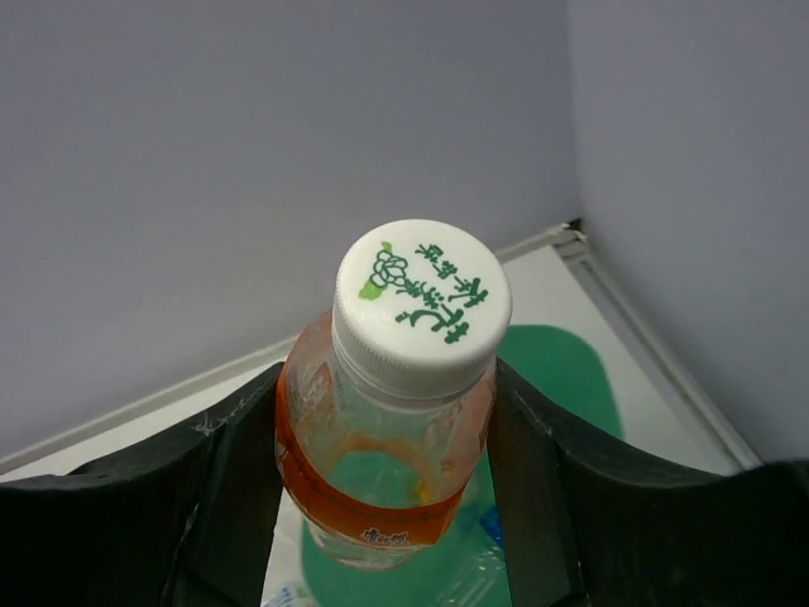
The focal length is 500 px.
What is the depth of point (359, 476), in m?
0.109
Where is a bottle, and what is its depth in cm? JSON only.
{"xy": [386, 391], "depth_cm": 8.8}
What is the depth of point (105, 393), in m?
0.806
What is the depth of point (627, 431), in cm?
55.8
